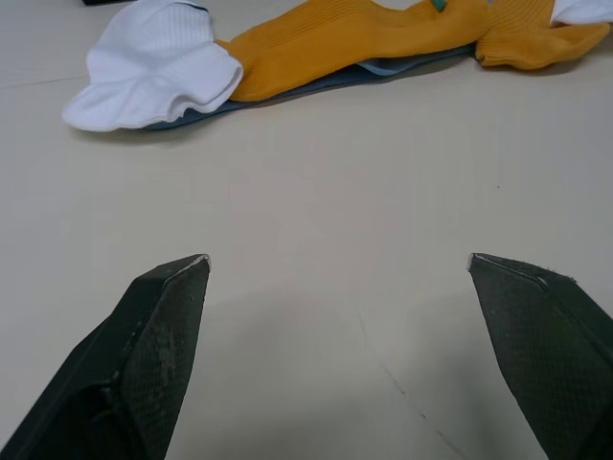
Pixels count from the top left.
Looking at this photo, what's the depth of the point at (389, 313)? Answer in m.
Approximately 0.124 metres.
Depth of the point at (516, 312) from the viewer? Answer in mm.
Around 79 millimetres.
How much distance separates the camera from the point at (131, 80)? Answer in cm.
Depth: 22.3 centimetres.
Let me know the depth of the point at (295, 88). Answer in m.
I'd say 0.238 metres.
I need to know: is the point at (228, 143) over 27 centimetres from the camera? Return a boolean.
false
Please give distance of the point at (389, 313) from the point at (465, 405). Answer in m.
About 0.034 metres.
